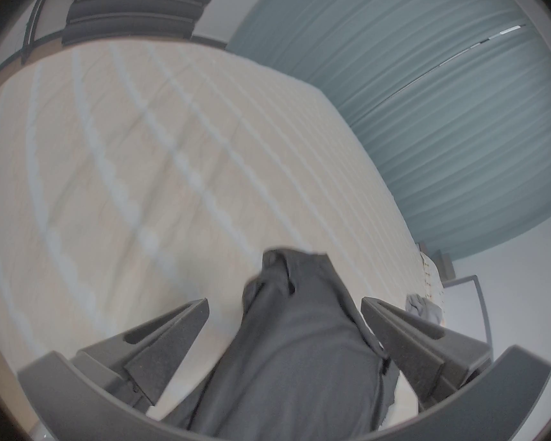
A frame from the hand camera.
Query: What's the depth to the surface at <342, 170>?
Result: 47.6 centimeters
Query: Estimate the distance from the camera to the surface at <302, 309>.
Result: 19.4 centimeters
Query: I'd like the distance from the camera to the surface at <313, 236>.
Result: 26.7 centimeters
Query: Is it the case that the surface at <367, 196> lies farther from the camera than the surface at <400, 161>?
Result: no
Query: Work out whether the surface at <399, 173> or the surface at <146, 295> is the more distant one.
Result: the surface at <399, 173>
